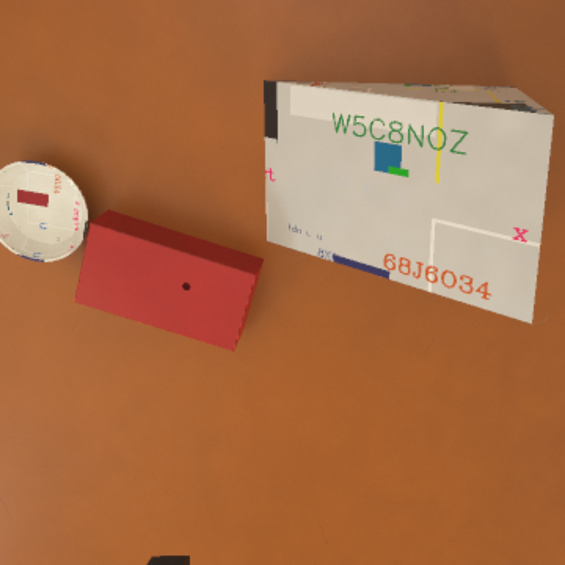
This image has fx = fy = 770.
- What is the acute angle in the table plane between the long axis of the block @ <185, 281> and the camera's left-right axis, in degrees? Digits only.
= 16
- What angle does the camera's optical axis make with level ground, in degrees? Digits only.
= 68
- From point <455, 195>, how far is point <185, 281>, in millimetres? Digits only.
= 160
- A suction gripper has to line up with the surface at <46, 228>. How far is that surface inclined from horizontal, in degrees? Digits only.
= 0
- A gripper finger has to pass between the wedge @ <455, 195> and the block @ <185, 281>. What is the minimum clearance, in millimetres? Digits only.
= 11
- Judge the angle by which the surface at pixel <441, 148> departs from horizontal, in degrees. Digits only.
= 39
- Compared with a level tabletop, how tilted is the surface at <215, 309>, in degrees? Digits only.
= 0
